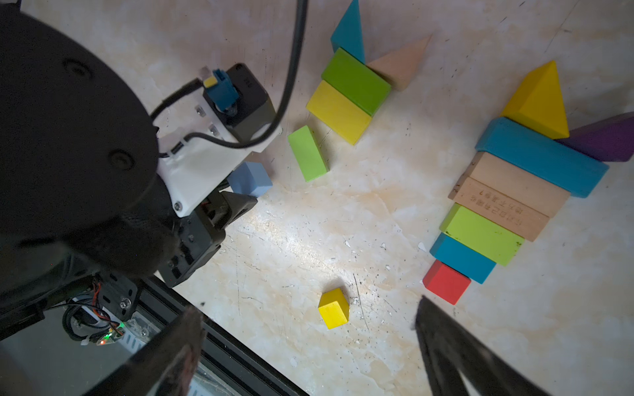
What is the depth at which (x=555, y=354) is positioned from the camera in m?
0.22

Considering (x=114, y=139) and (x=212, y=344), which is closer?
(x=114, y=139)

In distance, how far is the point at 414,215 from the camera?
23.5cm

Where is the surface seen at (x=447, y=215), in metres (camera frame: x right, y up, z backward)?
(0.141, -0.024, -0.226)

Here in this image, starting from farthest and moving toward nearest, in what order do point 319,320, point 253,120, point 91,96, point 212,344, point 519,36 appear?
point 212,344 → point 319,320 → point 519,36 → point 253,120 → point 91,96

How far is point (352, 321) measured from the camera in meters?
0.26

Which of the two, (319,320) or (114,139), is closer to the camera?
(114,139)

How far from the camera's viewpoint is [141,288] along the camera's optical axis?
330 millimetres

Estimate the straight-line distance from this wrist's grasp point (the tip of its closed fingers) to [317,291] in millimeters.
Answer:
186

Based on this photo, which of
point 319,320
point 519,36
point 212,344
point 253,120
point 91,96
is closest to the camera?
point 91,96

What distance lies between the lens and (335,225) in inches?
10.06

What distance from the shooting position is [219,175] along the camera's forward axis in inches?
6.16

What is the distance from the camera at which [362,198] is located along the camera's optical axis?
9.66 inches

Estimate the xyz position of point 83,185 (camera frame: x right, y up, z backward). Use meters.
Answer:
(-0.059, 0.001, -0.058)

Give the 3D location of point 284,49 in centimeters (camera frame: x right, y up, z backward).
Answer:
(-2.8, 14.6, -24.7)

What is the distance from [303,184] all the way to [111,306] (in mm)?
346

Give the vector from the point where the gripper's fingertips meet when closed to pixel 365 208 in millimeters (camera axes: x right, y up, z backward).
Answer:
(61, 32, -151)

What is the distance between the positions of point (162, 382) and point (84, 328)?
1.508ft

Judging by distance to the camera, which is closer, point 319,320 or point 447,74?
point 447,74

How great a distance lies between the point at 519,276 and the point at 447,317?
21.1cm

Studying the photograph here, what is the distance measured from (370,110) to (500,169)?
0.419 feet

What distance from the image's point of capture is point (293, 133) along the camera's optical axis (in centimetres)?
25.5

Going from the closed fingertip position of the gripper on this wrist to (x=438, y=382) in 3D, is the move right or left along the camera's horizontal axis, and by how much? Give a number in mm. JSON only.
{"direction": "right", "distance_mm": 46}

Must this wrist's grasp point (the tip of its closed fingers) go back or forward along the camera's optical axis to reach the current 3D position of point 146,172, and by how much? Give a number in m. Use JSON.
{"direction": "back", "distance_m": 0.024}

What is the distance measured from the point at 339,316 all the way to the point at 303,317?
5.9cm

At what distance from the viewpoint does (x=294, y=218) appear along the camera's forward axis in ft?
0.87

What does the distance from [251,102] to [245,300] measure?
9.88 inches
